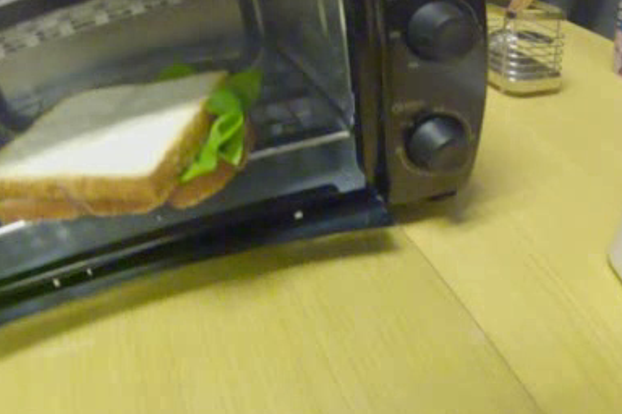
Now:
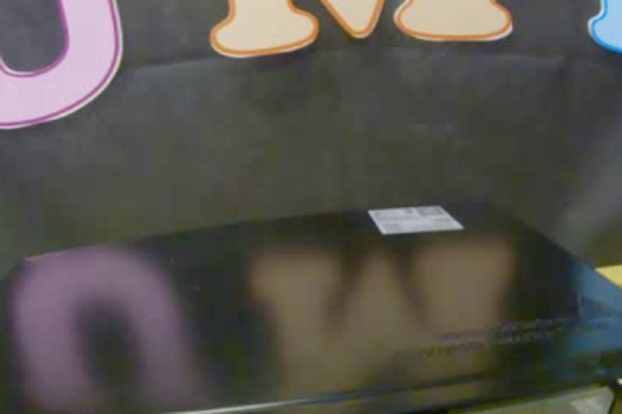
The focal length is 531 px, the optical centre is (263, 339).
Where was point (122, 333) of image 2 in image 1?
out of view
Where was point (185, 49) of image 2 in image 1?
out of view
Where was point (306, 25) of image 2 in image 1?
out of view
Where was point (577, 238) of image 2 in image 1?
out of view
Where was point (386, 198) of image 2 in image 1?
out of view
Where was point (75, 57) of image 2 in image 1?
out of view
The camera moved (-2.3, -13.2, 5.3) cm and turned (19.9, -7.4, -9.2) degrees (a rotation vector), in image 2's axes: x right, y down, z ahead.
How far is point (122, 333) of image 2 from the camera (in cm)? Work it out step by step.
Match in image 1: out of view, so can't triangulate
Estimated depth ≈ 20.3 cm
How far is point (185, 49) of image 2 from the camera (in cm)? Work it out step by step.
Match in image 1: out of view, so can't triangulate
Estimated depth ≈ 49.2 cm
